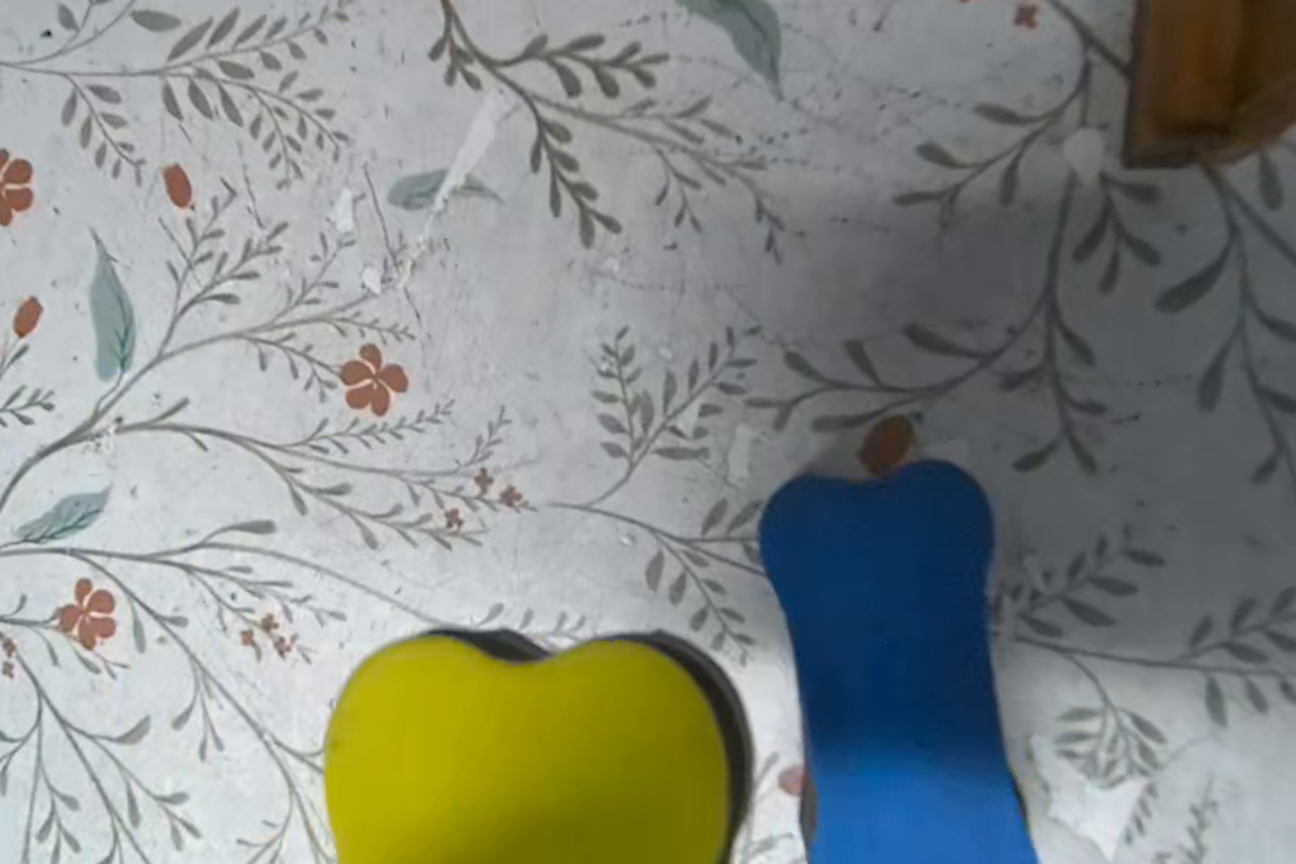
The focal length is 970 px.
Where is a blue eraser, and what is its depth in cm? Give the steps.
Location: (895, 704)
Edge pixels: (801, 717), (994, 691)
Span in pixels = √((994 − 801)² + (717 − 691)²) = 195 px
Actual span ≈ 3.0 cm
Distance from the camera = focal length × actual span ÷ span in pixels = 970 × 3.0 ÷ 195 = 14.9 cm
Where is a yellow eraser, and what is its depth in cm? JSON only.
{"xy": [523, 825], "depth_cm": 8.9}
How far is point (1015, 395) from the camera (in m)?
0.171
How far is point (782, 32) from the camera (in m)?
0.181
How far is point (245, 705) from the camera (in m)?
0.217
